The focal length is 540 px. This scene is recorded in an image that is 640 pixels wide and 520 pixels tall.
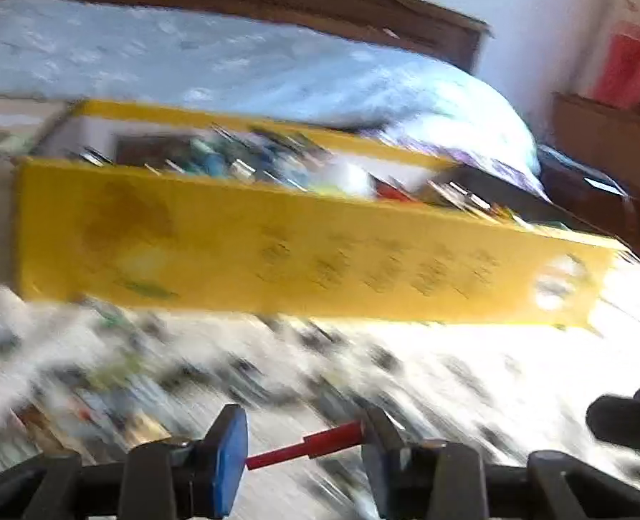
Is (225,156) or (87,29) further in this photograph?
(87,29)

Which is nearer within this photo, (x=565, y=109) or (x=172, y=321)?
(x=172, y=321)

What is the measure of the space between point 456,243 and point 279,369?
6.64 inches

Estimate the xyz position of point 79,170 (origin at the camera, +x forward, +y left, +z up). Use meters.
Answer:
(0.287, 0.139, 0.054)

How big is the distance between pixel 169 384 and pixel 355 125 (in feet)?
4.063

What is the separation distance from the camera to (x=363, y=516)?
20.8cm

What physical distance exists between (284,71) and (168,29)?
47.2 cm

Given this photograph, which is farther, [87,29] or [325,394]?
[87,29]

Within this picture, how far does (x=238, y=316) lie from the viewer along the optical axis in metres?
0.359

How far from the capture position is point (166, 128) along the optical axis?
0.599 meters

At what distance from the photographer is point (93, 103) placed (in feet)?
1.840

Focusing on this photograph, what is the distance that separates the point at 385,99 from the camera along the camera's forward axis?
4.627ft

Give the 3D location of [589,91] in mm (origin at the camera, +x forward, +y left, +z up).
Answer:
(2203, -1267, 806)

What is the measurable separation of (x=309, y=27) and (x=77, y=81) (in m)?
1.041

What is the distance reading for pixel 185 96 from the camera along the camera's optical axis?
1287mm

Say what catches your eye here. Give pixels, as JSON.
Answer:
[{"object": "thin red rod", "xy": [307, 447]}]

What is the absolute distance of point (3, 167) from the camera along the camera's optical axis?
1.784ft

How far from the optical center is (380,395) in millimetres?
303
